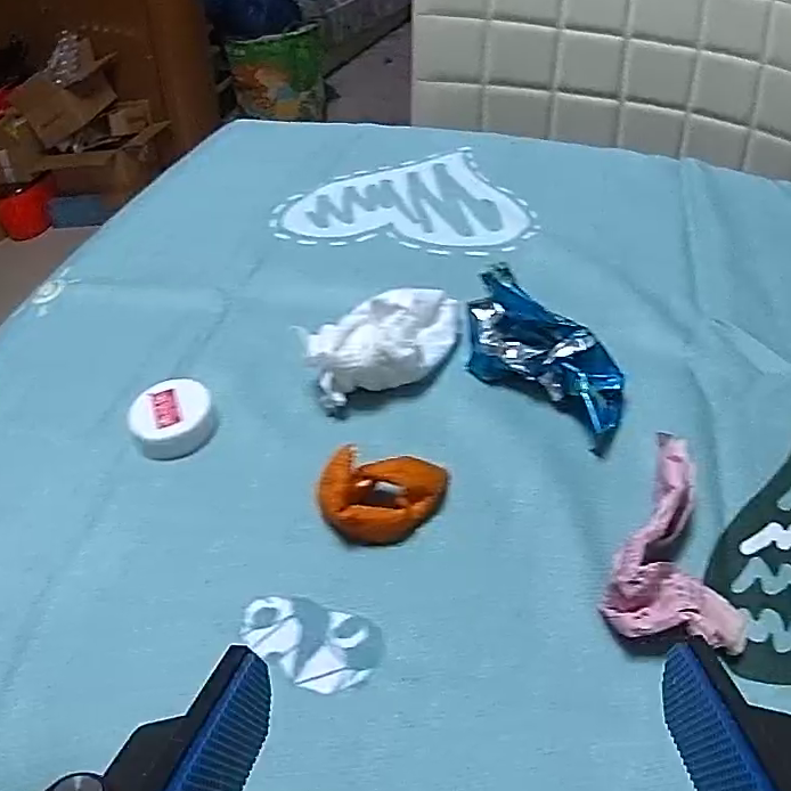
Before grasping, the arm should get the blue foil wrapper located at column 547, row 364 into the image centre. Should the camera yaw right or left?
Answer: Right.
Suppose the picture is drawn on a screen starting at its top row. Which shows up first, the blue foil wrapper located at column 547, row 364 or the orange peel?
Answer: The blue foil wrapper.
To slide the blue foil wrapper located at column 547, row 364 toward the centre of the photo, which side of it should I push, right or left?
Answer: Right.
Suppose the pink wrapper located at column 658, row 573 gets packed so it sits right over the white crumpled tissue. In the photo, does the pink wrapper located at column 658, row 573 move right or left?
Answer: Left.
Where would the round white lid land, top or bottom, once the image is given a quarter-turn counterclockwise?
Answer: Bottom.
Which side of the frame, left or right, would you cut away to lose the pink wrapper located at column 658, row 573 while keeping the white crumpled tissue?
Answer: Right.
